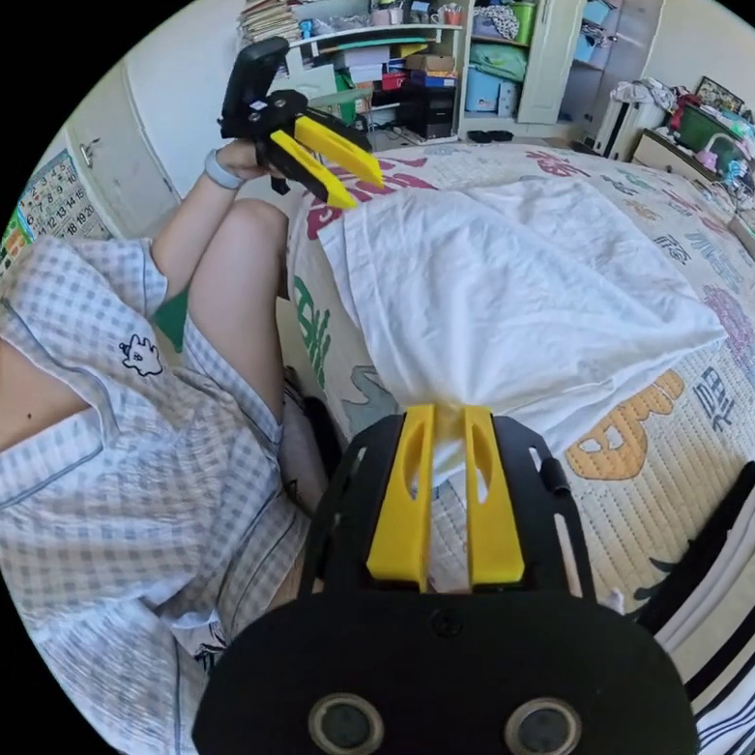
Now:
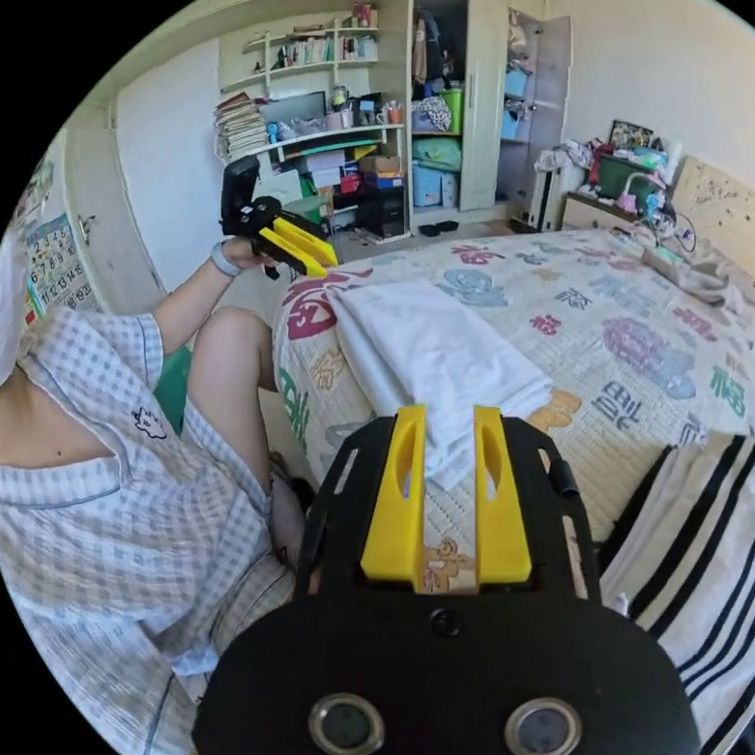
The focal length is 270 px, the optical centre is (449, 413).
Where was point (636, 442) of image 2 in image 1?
[726, 449]
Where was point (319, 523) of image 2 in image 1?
on the gripper
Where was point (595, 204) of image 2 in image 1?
[673, 149]
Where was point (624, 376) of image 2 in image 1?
[723, 363]
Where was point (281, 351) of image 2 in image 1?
[297, 254]
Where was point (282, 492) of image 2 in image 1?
[294, 417]
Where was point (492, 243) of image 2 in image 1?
[572, 156]
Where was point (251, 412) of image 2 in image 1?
[264, 325]
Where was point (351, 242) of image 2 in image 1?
[389, 140]
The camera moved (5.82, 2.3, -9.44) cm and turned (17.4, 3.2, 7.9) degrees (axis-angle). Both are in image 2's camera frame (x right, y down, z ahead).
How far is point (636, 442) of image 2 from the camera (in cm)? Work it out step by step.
In image 1: (726, 449)
Lens distortion: too large to triangulate
Estimated depth ≈ 29.4 cm
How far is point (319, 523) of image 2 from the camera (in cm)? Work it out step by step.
In image 1: it moves with the camera, so can't triangulate
Estimated depth ≈ 6.8 cm
